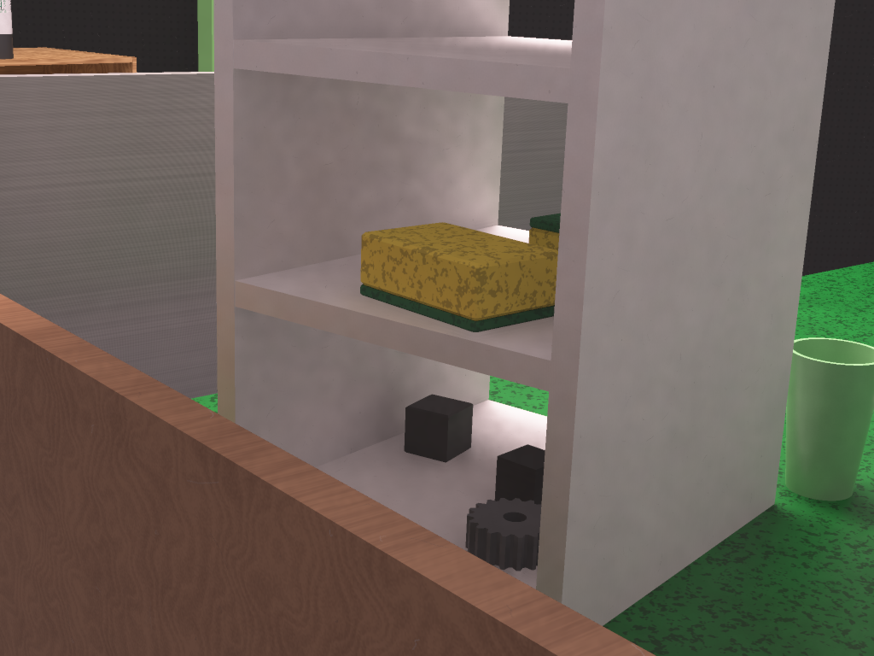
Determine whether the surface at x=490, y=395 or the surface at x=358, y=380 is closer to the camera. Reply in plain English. Going with the surface at x=358, y=380.
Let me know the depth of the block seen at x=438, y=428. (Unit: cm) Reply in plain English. 84.1cm, roughly.
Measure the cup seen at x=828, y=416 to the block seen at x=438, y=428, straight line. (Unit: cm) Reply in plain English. roughly 26.1cm
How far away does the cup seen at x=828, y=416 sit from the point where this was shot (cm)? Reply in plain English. About 82.6cm from the camera.
